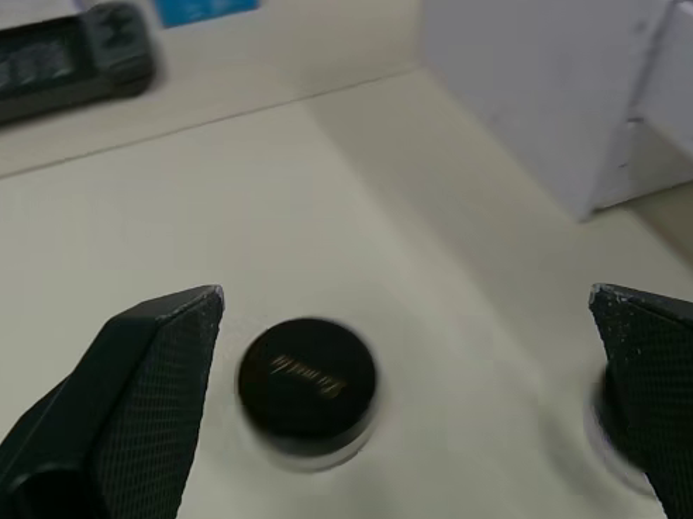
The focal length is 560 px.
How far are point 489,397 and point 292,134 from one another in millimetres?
195

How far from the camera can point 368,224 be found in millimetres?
272

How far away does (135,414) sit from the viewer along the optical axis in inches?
2.62

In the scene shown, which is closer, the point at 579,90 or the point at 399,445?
the point at 399,445

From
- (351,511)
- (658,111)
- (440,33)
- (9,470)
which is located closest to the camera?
(9,470)

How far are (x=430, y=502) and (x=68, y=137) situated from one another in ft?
0.97

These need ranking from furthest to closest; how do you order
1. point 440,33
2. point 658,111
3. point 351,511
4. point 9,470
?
1. point 440,33
2. point 658,111
3. point 351,511
4. point 9,470

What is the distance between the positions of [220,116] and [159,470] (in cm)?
30.1

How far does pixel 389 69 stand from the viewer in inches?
14.65

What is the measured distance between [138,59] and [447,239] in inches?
8.95

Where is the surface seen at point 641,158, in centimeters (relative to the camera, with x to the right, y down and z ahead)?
(13.5, -4.6, 25.0)

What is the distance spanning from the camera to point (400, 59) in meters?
0.38

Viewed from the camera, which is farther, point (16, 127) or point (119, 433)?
point (16, 127)

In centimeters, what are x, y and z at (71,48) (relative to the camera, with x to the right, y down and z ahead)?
(-18.0, -13.8, 36.2)

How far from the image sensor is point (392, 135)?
0.32 meters

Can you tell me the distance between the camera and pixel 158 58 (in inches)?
15.74

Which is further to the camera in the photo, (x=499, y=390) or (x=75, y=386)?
(x=499, y=390)

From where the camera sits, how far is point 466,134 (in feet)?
1.05

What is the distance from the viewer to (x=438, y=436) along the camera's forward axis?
194mm

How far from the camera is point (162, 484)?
7.4cm

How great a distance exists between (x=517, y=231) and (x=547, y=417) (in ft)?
0.31

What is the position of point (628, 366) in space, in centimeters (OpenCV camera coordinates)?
(4.6, 1.7, 9.0)

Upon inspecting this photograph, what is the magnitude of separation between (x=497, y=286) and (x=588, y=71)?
0.331ft
